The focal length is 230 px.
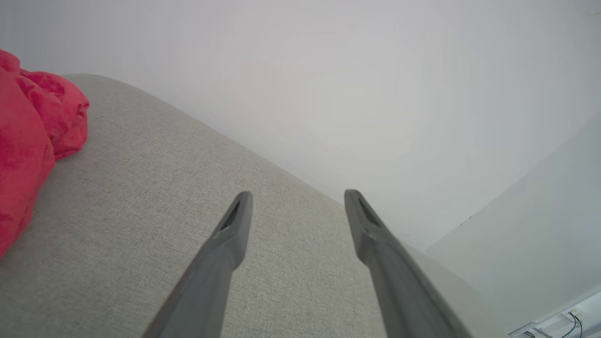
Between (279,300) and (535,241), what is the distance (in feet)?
3.36

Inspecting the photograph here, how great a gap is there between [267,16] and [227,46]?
10.7cm

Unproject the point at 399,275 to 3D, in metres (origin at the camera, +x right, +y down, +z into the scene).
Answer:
(0.027, 0.031, 0.063)

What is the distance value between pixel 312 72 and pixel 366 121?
18.4 cm

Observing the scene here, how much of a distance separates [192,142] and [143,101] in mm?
121

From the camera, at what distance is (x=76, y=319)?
0.15 m

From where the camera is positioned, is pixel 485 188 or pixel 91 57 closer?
pixel 91 57

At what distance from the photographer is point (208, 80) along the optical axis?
537 mm

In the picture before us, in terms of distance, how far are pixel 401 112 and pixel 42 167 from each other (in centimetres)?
61.9

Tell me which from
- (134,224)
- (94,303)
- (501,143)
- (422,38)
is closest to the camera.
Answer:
(94,303)

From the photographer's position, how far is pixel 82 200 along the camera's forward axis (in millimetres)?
205

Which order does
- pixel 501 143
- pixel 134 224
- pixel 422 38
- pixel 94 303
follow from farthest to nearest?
1. pixel 501 143
2. pixel 422 38
3. pixel 134 224
4. pixel 94 303

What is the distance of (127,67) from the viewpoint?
1.713ft

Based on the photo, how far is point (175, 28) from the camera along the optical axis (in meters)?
0.48

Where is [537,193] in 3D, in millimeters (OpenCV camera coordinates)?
(796, 102, 745)

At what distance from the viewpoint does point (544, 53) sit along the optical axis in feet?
1.69

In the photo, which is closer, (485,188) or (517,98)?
(517,98)

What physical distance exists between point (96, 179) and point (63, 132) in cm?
6.1

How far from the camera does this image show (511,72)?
0.53 m

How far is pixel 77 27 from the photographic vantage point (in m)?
0.48

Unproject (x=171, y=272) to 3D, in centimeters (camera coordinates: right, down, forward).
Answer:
(-11.3, 9.6, 20.1)

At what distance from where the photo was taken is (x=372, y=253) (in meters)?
0.07

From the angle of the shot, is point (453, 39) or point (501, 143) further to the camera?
point (501, 143)
